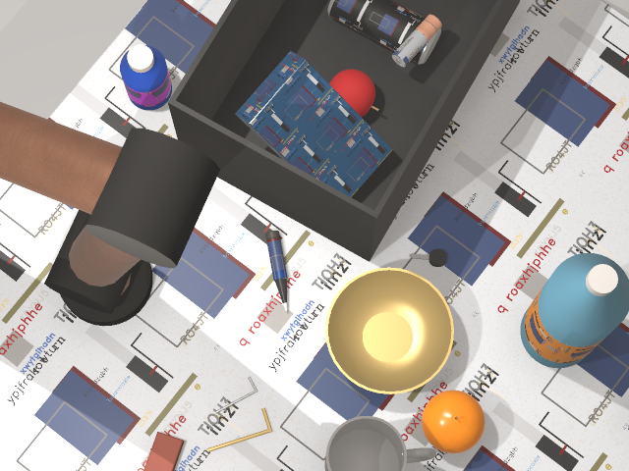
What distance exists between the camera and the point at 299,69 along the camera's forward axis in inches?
73.01

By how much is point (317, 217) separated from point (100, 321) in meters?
0.282

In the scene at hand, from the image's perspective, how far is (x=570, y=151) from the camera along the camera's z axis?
2.002m

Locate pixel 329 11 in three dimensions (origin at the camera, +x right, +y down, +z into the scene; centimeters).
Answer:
(1.9, -27.3, 200.2)

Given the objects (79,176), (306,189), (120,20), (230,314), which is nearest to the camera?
(79,176)

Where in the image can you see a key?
[432,257]

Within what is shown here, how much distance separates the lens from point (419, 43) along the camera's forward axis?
6.409 ft

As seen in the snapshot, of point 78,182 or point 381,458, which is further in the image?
point 381,458

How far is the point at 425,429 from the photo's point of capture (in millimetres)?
1880

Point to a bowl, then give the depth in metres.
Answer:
(389,331), 1.946 metres

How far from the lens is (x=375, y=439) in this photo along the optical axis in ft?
6.290

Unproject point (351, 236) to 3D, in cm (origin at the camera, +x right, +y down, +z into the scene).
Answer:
(4.3, 0.2, 190.0)

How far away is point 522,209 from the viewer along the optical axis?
6.512 ft

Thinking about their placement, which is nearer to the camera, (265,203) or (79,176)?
(79,176)

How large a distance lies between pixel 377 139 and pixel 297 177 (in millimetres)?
196

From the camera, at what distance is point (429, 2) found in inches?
80.38

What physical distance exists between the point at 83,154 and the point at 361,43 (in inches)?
27.59

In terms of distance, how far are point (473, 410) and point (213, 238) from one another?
37.4 centimetres

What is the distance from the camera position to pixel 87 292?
5.935 feet
